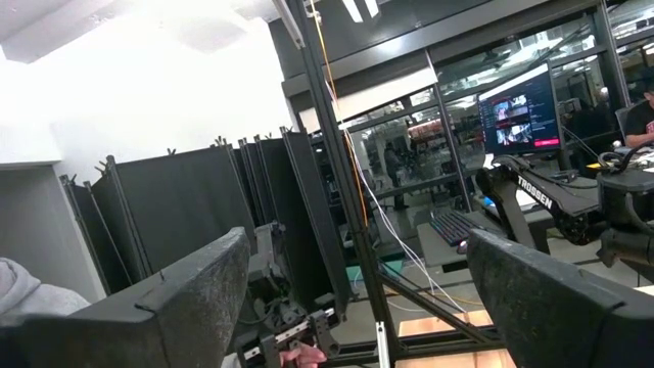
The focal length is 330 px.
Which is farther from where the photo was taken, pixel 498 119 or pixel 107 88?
pixel 107 88

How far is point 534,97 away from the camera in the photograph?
121.6cm

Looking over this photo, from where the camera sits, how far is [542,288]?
0.241ft

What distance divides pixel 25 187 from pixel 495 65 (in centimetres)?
473.0

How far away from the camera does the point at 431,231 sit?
1618 millimetres

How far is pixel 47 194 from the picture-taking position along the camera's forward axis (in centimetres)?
301.3

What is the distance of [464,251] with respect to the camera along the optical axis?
1246 millimetres

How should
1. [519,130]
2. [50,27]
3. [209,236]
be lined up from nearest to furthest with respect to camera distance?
1. [519,130]
2. [209,236]
3. [50,27]

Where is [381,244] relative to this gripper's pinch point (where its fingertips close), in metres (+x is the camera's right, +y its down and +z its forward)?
(0.535, 0.665, 3.636)

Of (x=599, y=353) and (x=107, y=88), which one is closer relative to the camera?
(x=599, y=353)

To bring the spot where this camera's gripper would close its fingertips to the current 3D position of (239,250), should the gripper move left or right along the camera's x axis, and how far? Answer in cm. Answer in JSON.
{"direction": "left", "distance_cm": 3.7}

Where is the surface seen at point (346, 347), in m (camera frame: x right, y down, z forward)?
(0.038, 0.461, 0.934)

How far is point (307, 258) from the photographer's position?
303.7cm

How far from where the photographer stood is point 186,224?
231.4cm

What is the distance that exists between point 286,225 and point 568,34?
11.369ft

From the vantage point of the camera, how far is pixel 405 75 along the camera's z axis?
3532 millimetres

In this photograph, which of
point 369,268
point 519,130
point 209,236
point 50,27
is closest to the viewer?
point 369,268

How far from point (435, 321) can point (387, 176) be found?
9.086 feet

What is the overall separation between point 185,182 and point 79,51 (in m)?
1.85

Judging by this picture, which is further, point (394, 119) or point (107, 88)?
point (394, 119)

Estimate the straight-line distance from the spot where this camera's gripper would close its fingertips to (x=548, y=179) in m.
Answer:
0.67

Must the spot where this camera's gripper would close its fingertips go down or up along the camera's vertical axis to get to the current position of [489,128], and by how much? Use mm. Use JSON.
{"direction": "up", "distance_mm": 285}

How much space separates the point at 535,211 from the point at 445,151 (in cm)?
245.4

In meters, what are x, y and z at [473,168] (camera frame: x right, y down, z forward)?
(1.521, -0.175, 3.586)

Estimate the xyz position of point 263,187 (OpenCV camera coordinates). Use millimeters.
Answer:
(-607, 28, 2870)

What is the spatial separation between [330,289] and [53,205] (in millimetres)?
2679

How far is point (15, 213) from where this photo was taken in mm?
2925
